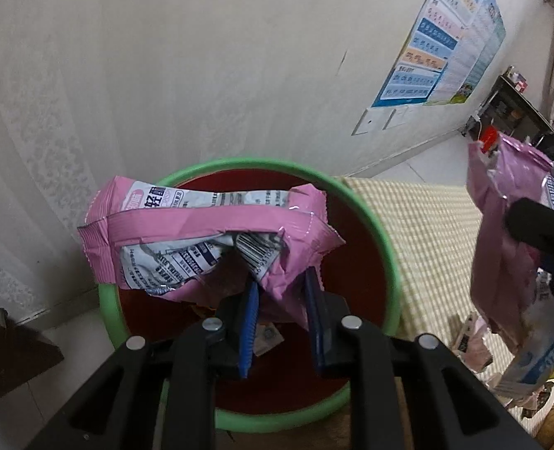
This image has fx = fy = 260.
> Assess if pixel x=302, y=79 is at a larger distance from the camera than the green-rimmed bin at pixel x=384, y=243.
yes
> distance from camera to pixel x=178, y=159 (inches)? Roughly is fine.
15 inches from the camera.
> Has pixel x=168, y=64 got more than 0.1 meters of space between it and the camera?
yes
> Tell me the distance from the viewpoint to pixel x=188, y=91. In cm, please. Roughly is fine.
It's about 28 centimeters away.
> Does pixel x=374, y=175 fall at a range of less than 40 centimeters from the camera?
no
